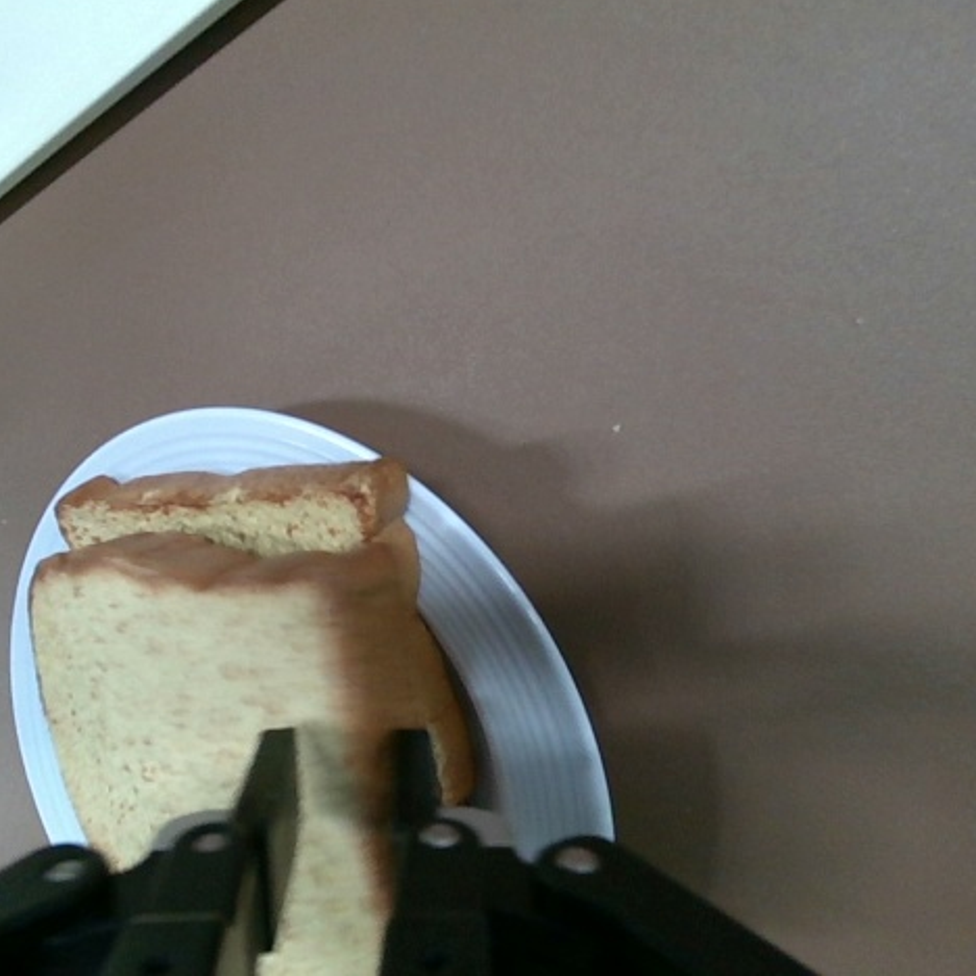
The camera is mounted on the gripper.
I'm trying to aim at the plate seen at (522, 645) — tell me the sideways and up/down shift.
Answer: Right by 4.1cm, then up by 1.7cm
